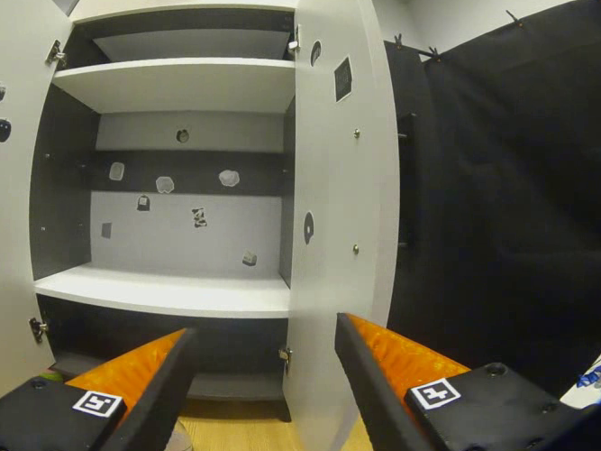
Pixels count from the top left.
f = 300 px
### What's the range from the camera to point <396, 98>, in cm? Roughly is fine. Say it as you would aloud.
One hundred four centimetres

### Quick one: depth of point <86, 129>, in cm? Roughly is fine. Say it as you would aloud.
Fifty-two centimetres

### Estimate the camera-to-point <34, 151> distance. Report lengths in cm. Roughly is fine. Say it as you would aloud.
Thirty-three centimetres

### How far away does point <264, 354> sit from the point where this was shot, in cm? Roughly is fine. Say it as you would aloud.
Sixty-six centimetres

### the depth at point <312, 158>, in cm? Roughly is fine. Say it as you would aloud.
Thirty-seven centimetres

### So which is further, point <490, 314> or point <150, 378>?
Point <490, 314>

